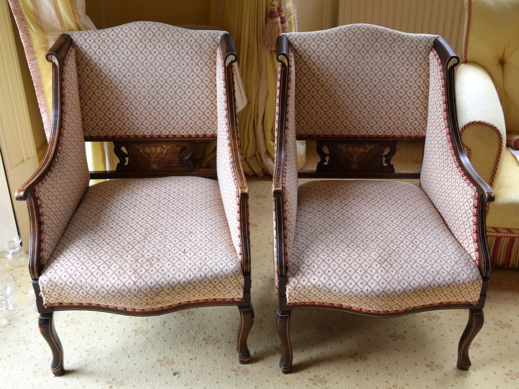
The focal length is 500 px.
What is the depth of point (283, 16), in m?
2.21
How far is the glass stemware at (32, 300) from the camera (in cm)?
176.8
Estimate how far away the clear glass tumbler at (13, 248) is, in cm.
197.9
